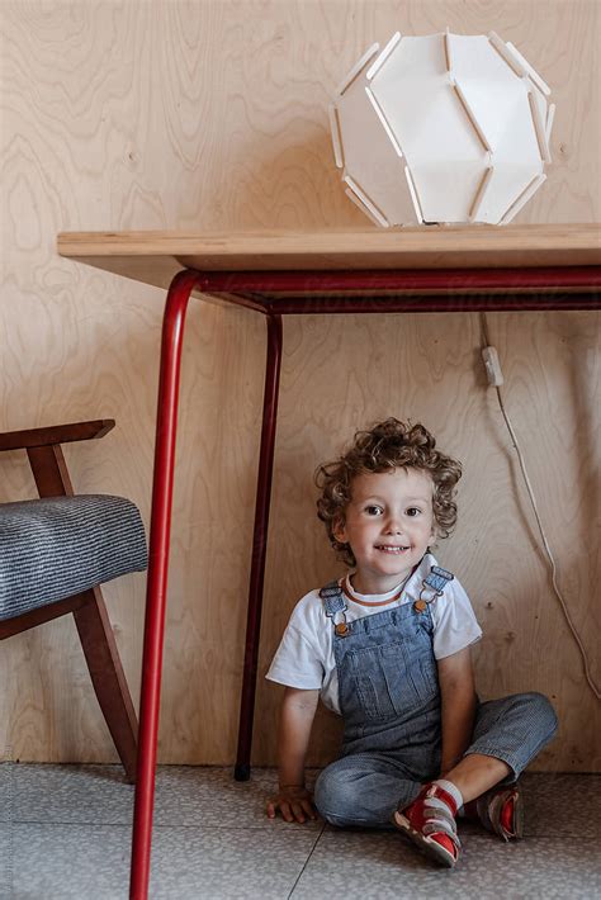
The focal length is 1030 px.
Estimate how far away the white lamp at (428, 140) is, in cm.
122.9
